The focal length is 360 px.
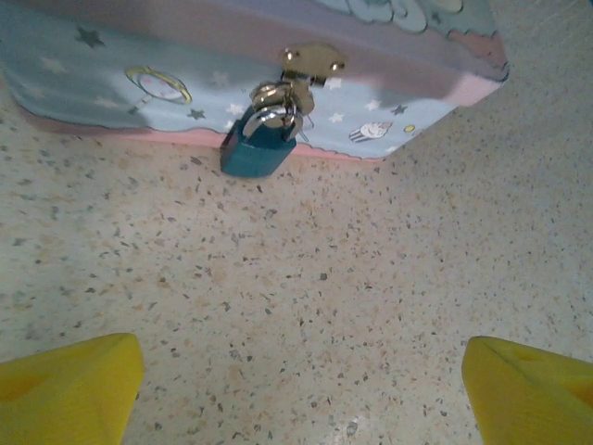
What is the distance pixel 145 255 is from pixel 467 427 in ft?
0.548

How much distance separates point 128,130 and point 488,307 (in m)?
0.203

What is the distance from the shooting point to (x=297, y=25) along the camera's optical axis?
95mm

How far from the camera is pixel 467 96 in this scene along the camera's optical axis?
0.459ft

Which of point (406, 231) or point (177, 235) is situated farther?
point (406, 231)

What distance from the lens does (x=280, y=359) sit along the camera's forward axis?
141mm

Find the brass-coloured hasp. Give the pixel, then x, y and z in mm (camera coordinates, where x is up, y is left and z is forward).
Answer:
(313, 62), at (48, -5, 108)

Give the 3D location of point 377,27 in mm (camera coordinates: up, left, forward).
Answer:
(60, -25, 110)

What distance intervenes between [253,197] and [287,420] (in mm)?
90

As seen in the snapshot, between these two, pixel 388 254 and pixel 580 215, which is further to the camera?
pixel 580 215

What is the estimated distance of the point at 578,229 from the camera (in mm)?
274

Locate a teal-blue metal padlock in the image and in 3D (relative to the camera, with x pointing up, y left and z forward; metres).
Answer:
(255, 152), at (0.027, 0.016, 0.140)

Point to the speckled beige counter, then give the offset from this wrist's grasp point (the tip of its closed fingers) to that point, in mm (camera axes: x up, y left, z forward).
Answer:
(324, 306), offset (-3, -11, 64)

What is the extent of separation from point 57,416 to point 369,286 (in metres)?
0.132

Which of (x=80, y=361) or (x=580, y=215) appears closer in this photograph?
(x=80, y=361)

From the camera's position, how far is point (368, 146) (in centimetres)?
17.6

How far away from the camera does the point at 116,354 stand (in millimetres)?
82

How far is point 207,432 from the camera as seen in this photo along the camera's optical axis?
12.2cm

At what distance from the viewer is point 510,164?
0.260 meters

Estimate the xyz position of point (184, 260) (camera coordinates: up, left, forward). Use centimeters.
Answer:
(-1.5, 4.2, 13.7)
